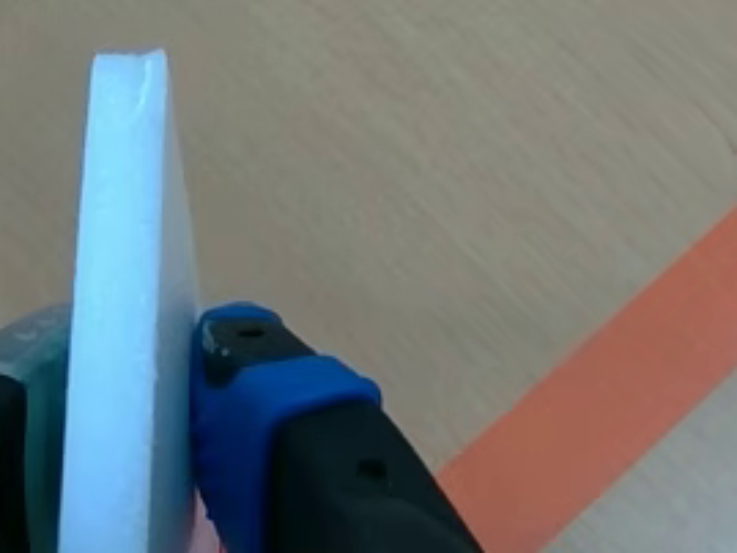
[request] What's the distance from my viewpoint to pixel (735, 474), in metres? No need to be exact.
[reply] Depth: 0.18 metres.
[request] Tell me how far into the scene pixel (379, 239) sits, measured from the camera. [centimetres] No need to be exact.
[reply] Maybe 20 centimetres.
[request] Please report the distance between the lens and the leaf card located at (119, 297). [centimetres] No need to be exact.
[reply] 9 centimetres or so.
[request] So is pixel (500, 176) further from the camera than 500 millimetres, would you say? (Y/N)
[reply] N
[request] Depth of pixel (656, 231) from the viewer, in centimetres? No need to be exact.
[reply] About 19 centimetres.
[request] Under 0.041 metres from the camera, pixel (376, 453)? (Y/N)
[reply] N
